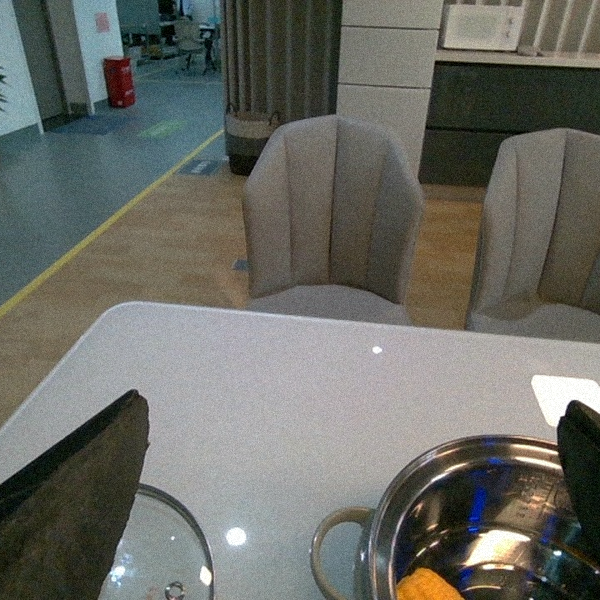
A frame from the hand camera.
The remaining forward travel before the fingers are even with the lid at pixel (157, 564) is 7.6 in.
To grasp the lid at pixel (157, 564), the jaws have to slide left.
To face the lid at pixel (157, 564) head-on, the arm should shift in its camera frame down.
